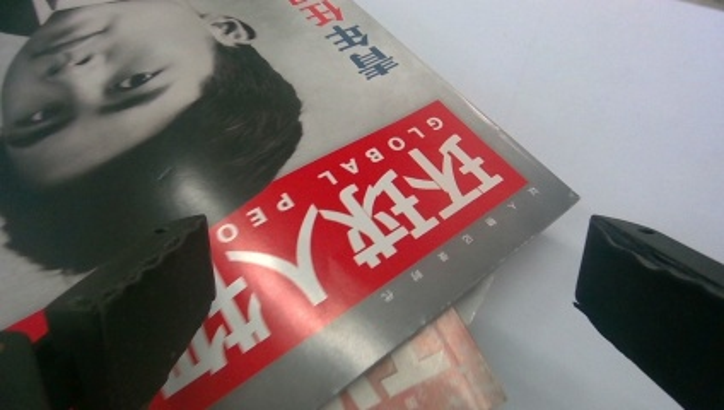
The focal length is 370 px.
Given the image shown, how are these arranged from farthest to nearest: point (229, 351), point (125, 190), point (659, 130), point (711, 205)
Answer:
point (659, 130), point (711, 205), point (125, 190), point (229, 351)

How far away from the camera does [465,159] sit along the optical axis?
13.5cm

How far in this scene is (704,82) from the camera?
0.20 m

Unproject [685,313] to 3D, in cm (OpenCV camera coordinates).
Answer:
(5.4, 1.8, 6.1)

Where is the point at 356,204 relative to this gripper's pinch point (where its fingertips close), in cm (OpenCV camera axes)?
(-1.1, -0.7, 1.0)

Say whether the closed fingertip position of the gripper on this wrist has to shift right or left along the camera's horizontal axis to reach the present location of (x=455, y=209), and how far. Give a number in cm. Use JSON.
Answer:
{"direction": "right", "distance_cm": 2.3}

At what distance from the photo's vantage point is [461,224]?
4.78 inches

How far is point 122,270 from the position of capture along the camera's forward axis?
0.06m

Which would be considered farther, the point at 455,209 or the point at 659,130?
the point at 659,130

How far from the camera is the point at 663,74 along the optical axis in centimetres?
20.1

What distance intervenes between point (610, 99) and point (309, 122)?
0.520ft

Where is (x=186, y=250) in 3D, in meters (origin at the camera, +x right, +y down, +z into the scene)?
(-0.035, 0.009, 0.075)

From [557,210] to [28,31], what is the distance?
235 mm

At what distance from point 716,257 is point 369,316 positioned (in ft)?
0.47

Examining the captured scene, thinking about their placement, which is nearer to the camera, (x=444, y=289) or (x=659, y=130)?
(x=444, y=289)

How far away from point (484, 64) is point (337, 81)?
99 mm

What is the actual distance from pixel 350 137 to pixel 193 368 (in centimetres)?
8.8

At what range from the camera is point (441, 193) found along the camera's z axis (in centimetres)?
12.7

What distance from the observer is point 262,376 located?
96 millimetres

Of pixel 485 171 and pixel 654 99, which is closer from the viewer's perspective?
pixel 485 171

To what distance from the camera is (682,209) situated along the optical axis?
15.7cm

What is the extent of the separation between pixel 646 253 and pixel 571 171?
0.359 feet

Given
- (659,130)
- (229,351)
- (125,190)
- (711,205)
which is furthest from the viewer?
(659,130)

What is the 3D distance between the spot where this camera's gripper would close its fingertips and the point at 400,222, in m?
0.009

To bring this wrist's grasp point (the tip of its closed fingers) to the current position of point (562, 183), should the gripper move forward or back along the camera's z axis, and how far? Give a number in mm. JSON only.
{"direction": "forward", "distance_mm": 21}

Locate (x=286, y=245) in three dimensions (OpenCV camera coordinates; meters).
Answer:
(-0.023, 0.012, 0.113)

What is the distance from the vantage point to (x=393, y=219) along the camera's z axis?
12.1cm
